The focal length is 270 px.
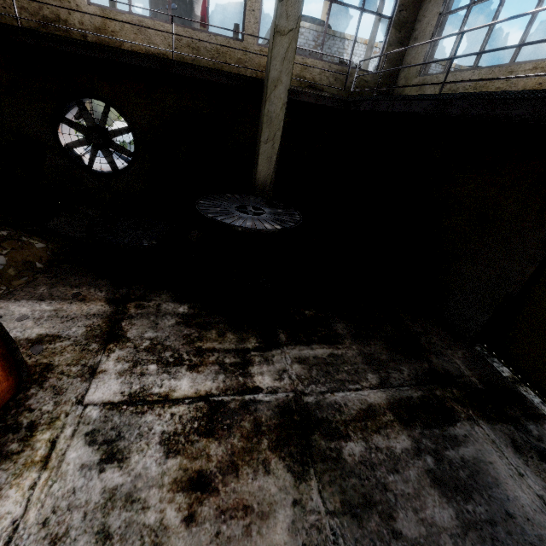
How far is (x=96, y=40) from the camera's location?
6840 mm

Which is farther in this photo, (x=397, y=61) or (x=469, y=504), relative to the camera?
(x=397, y=61)

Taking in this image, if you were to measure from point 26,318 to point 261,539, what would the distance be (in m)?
4.63

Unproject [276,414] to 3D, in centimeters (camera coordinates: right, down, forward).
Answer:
(5, 191, 370)

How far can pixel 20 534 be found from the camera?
2371 mm

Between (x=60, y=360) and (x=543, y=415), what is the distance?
24.6 feet

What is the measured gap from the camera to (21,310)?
4.54m

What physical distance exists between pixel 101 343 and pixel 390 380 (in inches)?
184

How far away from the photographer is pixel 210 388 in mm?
3871

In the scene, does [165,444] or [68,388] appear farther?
[68,388]

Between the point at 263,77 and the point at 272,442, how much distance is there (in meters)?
8.91

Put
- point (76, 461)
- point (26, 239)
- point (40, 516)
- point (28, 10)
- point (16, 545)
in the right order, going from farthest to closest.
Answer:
point (28, 10) > point (26, 239) > point (76, 461) > point (40, 516) > point (16, 545)

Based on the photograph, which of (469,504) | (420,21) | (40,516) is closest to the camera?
(40,516)

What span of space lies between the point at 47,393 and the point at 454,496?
5.08m

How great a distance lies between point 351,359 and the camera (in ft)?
15.7

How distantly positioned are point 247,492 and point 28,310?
14.8ft

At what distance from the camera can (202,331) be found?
4.80 meters

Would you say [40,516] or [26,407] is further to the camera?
[26,407]

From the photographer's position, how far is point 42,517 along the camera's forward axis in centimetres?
248

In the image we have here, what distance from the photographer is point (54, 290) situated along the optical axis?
5094 millimetres

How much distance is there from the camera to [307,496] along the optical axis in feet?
9.69

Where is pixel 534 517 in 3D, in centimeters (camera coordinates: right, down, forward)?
(300, 280, 313)

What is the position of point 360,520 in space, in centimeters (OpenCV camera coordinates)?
(91, 258, 284)
